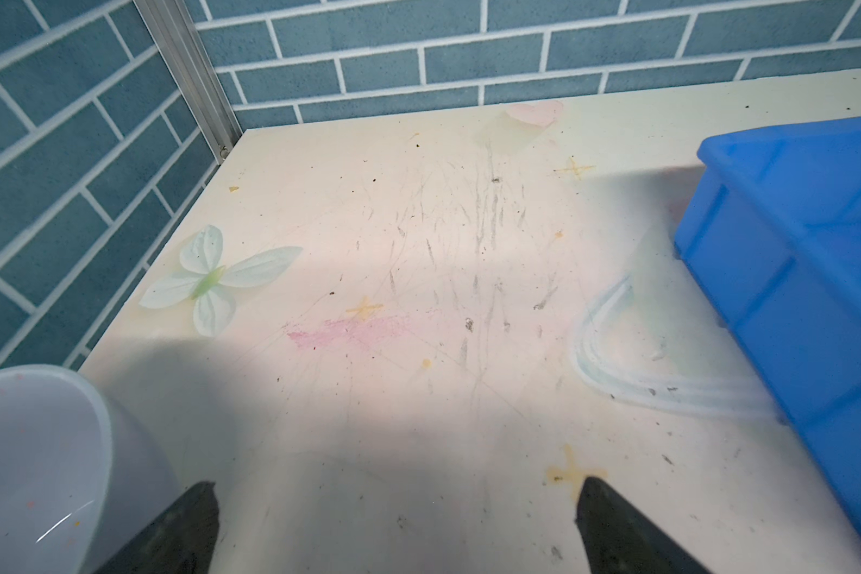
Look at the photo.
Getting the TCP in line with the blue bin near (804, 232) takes 15.9 centimeters right and 3.4 centimeters up.
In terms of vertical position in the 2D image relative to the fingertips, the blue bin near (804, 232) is further up.
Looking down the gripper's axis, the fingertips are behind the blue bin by 7.0 centimeters.
